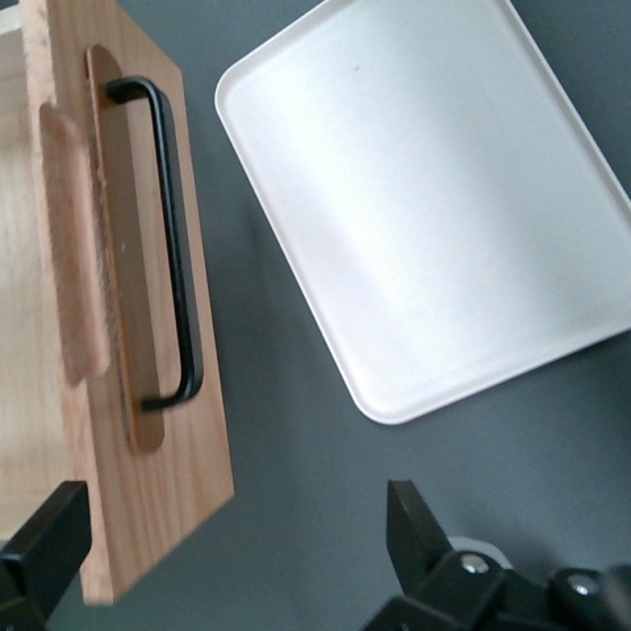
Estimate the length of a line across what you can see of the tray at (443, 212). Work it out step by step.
True span: about 27.3 cm
Edges: (286, 256), (579, 116)
Span in pixels = sqrt((579 - 286)^2 + (256 - 116)^2) = 325 px
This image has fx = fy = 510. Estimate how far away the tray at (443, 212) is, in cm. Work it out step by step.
Depth = focal length * true span / span in pixels = 510 * 27.3 / 325 = 42.8 cm
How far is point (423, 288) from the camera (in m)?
0.456
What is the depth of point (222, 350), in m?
0.522
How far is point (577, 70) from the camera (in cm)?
41.7
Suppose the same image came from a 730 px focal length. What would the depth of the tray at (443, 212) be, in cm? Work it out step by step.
Depth = focal length * true span / span in pixels = 730 * 27.3 / 325 = 61.3 cm
